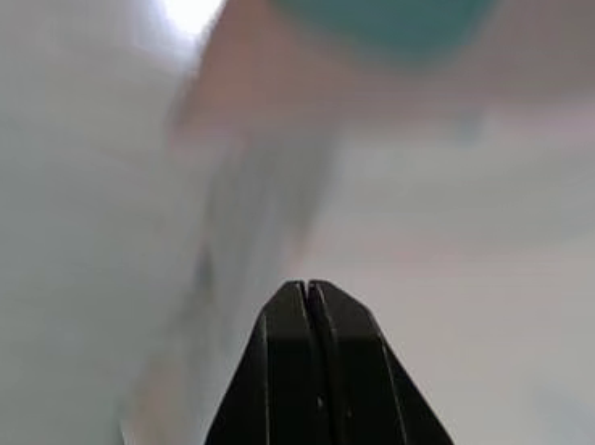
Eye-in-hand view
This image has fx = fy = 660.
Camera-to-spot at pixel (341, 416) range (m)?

0.074

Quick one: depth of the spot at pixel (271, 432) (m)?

0.074

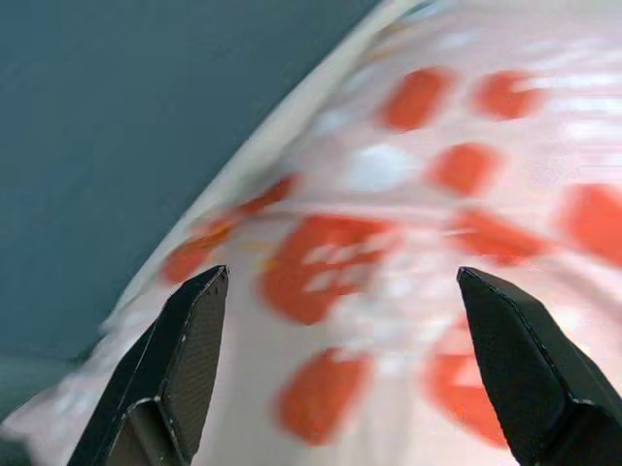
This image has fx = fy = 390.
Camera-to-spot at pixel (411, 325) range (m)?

0.197

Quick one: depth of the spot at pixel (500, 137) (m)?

0.250

